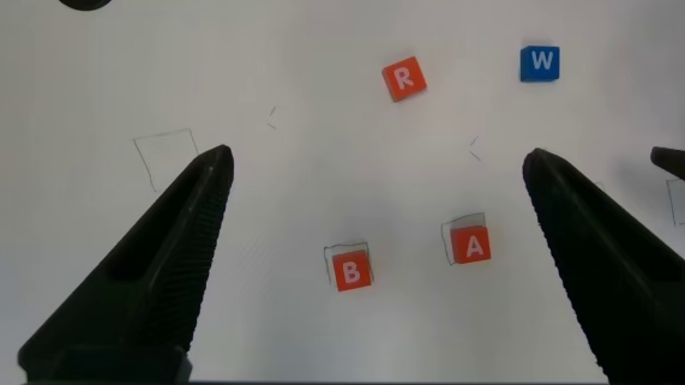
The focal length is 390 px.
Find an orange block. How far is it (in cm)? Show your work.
Pixel: (470, 246)
Endpoints: (452, 247), (489, 242)
Span in the image = sqrt((489 - 452)**2 + (247 - 242)**2) = 37 px
Real span ~ 3.3 cm
Depth = focal length * real span / span in the image = 390 * 3.3 / 37 = 34.8 cm
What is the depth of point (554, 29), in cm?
36.2
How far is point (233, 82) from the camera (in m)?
0.340
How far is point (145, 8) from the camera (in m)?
0.333
